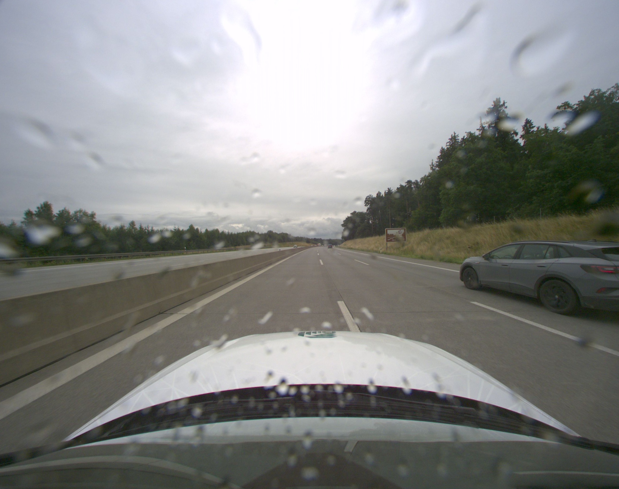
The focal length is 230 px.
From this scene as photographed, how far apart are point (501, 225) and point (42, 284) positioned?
33.6 meters

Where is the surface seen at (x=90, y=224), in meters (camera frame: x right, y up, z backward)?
(-56.48, 4.71, -58.52)

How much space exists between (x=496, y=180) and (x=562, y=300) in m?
42.8

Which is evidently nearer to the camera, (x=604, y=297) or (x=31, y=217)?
(x=604, y=297)

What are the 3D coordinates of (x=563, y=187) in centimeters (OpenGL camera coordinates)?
(2314, 506, -2148)

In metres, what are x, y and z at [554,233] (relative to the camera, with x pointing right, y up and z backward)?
(17.41, 0.68, -16.76)

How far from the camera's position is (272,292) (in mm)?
7468

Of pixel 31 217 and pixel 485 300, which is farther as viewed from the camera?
pixel 31 217

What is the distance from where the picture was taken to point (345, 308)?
214 inches

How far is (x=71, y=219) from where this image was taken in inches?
2080

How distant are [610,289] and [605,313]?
0.54 meters

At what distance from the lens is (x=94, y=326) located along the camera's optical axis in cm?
368

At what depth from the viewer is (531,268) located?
5639 mm

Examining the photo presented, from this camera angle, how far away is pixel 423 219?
60238 millimetres

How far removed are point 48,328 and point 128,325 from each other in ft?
4.09

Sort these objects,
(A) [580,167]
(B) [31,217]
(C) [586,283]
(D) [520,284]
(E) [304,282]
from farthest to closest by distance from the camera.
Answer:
1. (B) [31,217]
2. (A) [580,167]
3. (E) [304,282]
4. (D) [520,284]
5. (C) [586,283]

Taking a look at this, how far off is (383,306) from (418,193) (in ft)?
207

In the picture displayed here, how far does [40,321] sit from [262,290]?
16.5 feet

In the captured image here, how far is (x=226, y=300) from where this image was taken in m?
6.35

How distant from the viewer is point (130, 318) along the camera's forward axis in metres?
4.40

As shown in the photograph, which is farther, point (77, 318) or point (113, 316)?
point (113, 316)

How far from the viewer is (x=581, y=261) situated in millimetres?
4730

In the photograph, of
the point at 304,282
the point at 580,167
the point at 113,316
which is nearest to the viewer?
the point at 113,316
